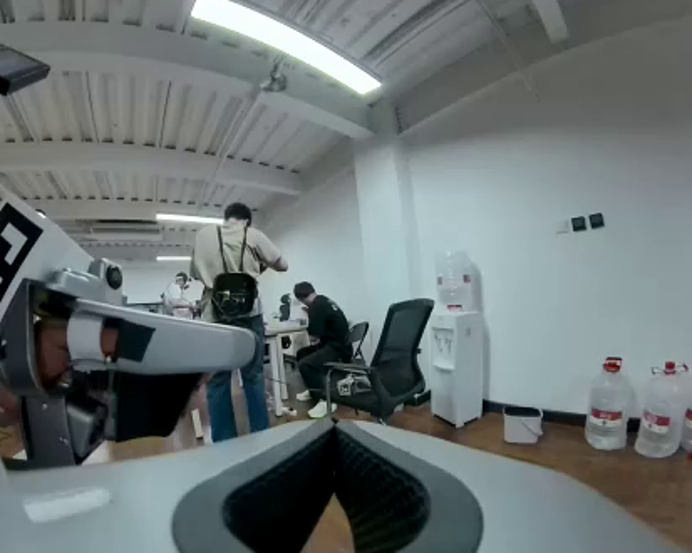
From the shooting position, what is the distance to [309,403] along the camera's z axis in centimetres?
215.1

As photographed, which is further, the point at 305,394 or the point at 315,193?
the point at 315,193

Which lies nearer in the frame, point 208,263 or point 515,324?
point 208,263

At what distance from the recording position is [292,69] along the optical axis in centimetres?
168.1

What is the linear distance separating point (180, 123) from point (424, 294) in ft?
9.327

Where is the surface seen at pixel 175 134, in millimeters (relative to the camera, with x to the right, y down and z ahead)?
(-1755, -1517, 2186)

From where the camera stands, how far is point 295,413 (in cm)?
192.5

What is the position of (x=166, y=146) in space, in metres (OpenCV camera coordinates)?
(-1.970, -1.493, 2.335)

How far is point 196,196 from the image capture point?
363.9 centimetres

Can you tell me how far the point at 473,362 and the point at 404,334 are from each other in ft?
2.376

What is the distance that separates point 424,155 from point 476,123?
1.660 ft

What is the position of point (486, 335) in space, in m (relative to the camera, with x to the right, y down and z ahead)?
(1.046, 0.424, 1.709)

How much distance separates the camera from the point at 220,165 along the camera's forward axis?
260.1 cm

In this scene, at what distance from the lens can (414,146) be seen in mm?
2136

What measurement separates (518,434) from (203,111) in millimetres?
3517

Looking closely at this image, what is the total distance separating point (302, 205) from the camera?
3483 millimetres

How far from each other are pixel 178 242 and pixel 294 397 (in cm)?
378.2

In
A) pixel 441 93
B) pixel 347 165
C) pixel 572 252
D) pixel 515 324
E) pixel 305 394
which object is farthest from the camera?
pixel 347 165

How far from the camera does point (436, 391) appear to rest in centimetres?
169.1

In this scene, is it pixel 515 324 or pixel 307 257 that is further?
pixel 307 257

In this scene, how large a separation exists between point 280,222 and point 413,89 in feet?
8.756

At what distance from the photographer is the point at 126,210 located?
10.199ft

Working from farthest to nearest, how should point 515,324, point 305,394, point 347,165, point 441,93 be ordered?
point 347,165 → point 305,394 → point 441,93 → point 515,324
